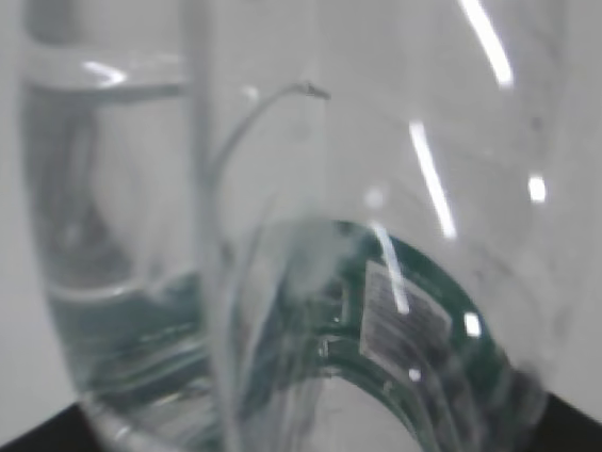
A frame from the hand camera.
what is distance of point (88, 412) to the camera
Close to 0.079 metres.
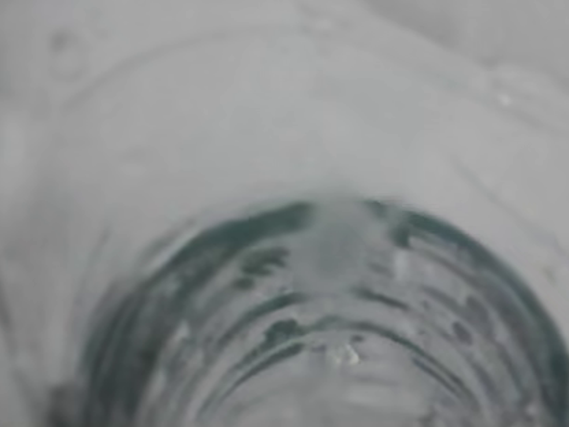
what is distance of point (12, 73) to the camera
Close to 0.323 metres.
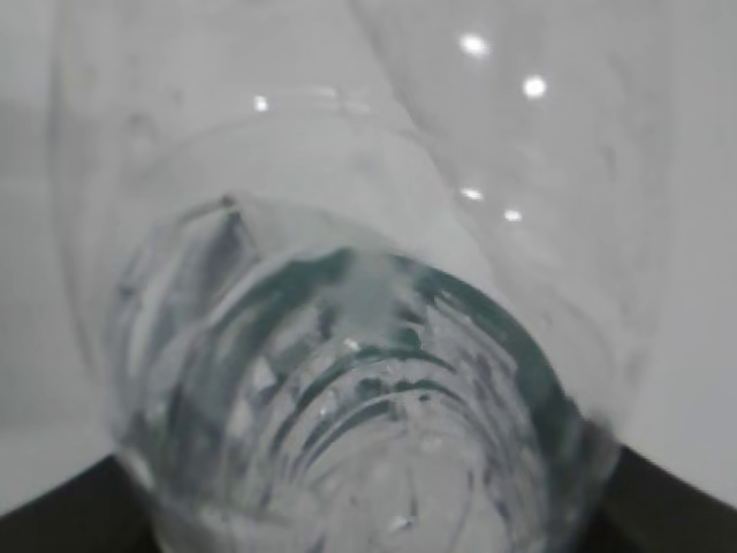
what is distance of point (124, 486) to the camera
Close to 0.072 metres.
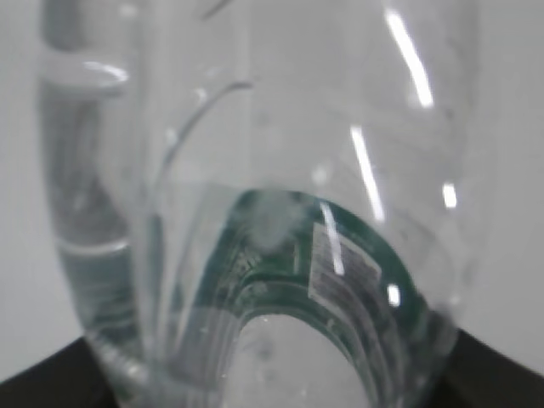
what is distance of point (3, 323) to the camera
Close to 0.262 metres.
